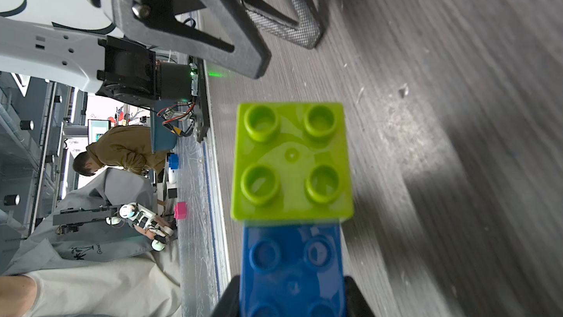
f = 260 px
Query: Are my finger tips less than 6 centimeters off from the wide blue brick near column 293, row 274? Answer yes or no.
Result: yes
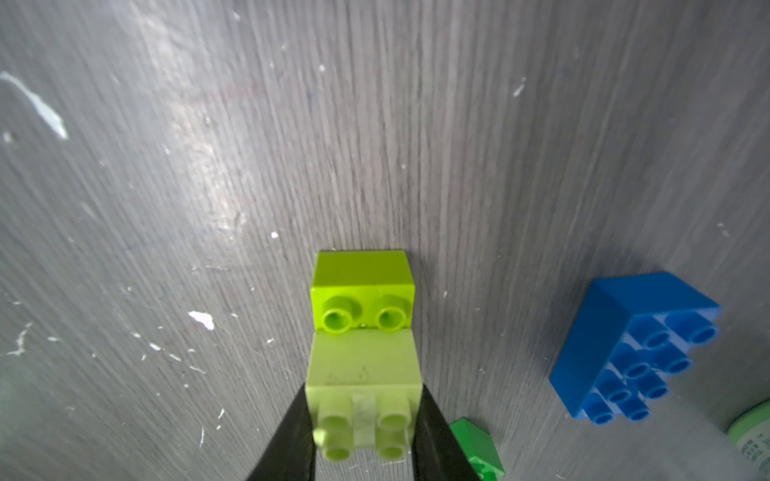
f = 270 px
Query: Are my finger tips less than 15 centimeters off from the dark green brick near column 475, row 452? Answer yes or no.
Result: yes
